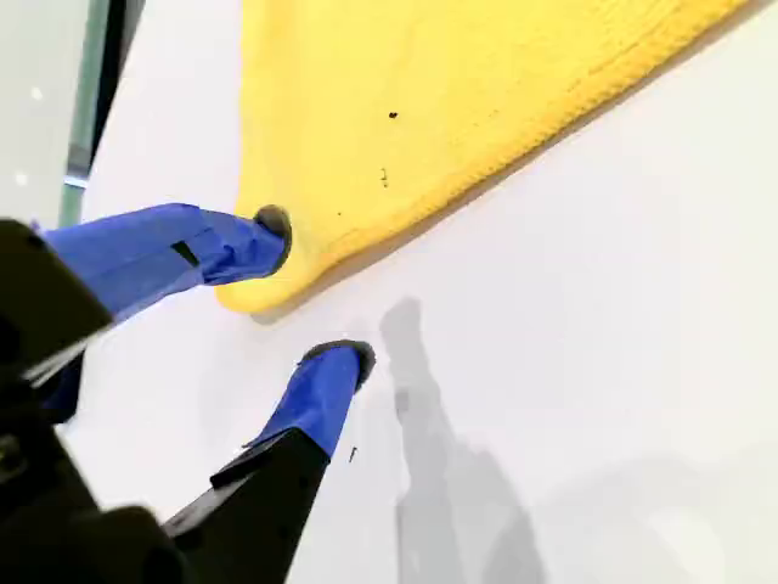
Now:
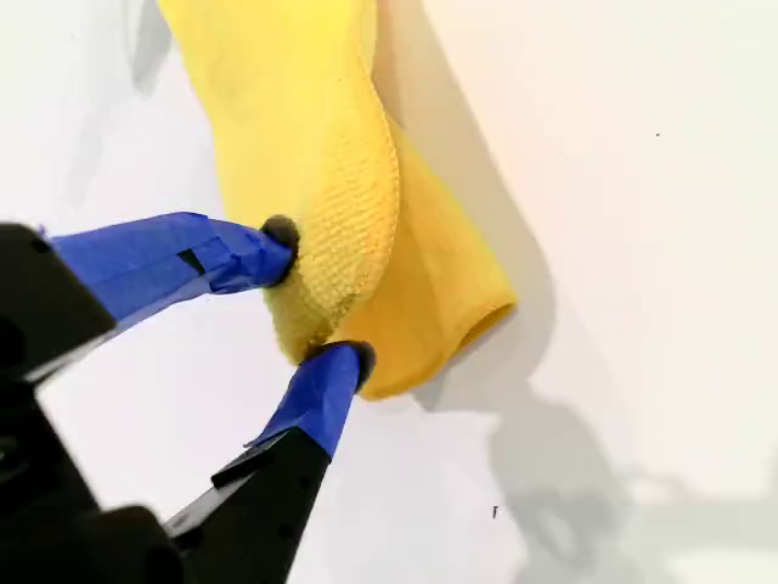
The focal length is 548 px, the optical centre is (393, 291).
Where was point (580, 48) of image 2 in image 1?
out of view
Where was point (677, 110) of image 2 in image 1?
out of view
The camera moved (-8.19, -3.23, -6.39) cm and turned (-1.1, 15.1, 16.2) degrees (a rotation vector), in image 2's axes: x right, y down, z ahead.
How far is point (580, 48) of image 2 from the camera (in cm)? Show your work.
Same point in image 1: out of view, so can't triangulate
Estimated depth ≈ 18.7 cm
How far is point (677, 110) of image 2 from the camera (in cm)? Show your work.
Same point in image 1: out of view, so can't triangulate
Estimated depth ≈ 17.2 cm
